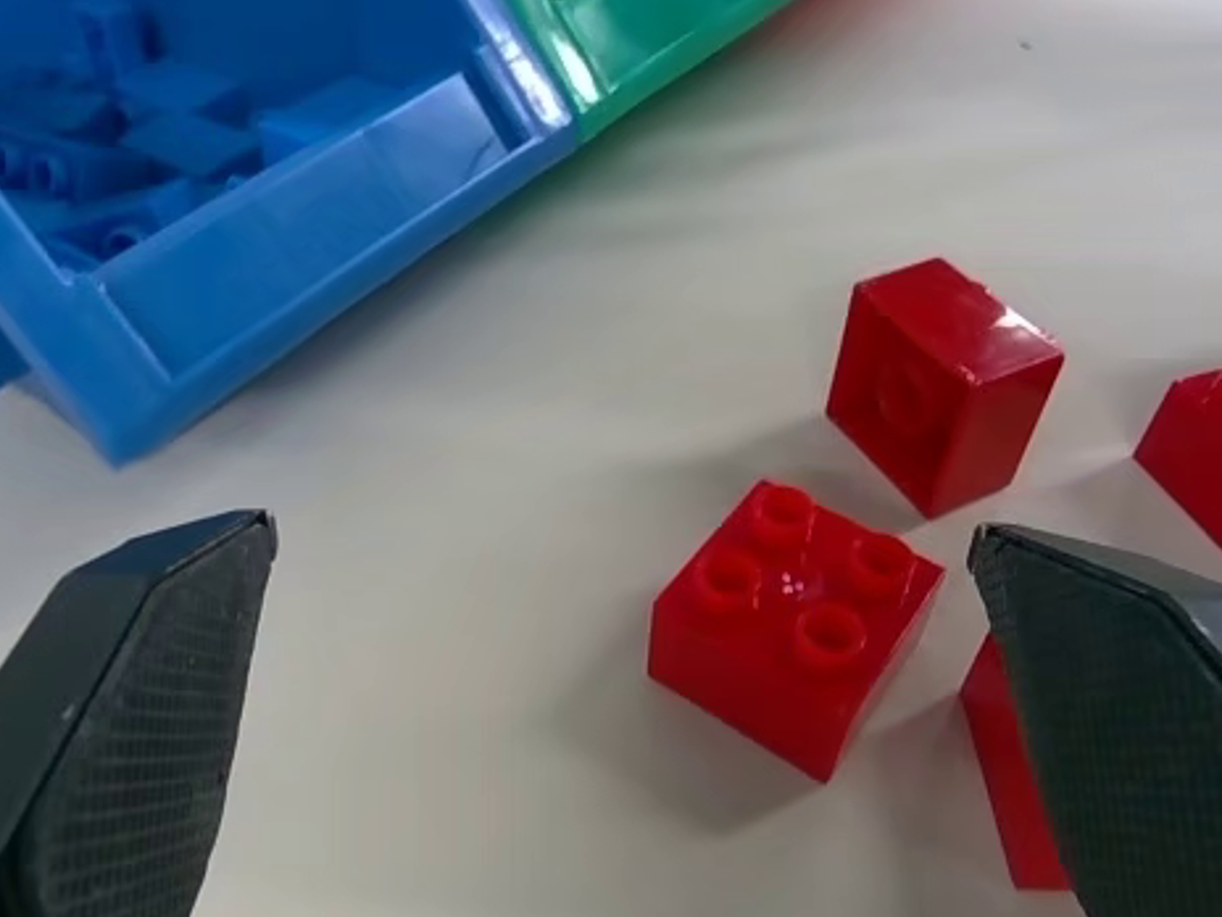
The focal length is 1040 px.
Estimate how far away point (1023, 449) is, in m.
0.18
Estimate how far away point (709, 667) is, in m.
0.15
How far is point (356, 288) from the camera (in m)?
0.20
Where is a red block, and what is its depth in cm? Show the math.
Location: (783, 623)
Edges: (725, 718), (845, 519)
Span in the image = sqrt((845 - 725)^2 + (718 - 519)^2) = 232 px
Real span ≈ 3.5 cm
Distance = focal length * real span / span in the image = 1040 * 3.5 / 232 = 15.7 cm
